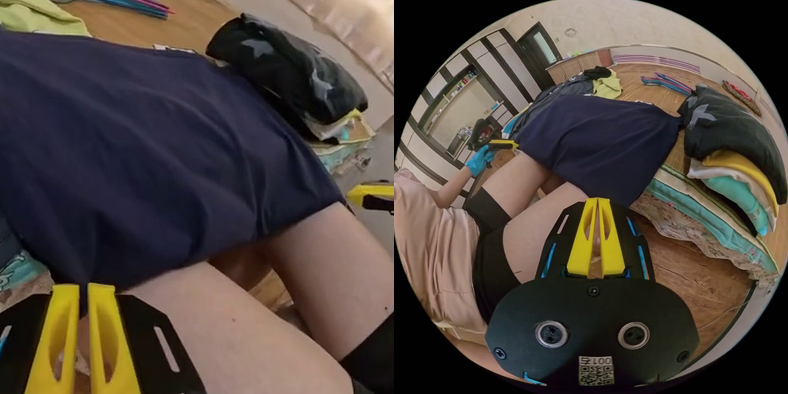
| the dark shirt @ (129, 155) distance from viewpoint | 23cm |
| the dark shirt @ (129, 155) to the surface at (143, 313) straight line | 16cm |
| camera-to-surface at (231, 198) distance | 29cm |
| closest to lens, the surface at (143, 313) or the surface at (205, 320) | the surface at (143, 313) |
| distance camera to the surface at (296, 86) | 55cm |
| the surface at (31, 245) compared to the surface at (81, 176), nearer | the surface at (31, 245) |
